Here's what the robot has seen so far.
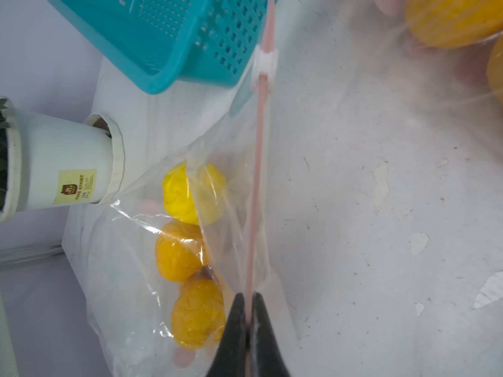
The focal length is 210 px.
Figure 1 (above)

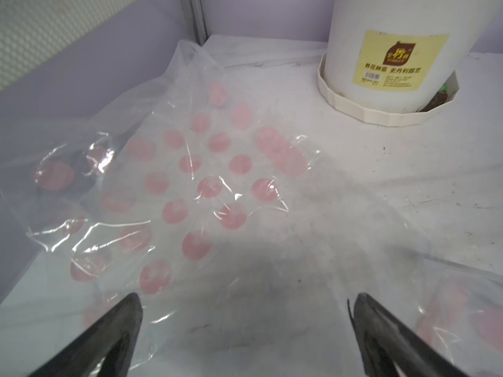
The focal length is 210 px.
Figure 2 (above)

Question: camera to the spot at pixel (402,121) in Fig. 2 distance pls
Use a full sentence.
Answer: Relative to the camera, the spot at pixel (402,121) in Fig. 2 sits at a depth of 9 inches.

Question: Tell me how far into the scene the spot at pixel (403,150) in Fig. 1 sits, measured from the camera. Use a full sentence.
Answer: From where the picture was taken, the spot at pixel (403,150) in Fig. 1 is about 7 inches away.

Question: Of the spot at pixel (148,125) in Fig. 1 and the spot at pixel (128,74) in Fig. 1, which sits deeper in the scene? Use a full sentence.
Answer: Of the spot at pixel (148,125) in Fig. 1 and the spot at pixel (128,74) in Fig. 1, the camera is farther from the spot at pixel (148,125) in Fig. 1.

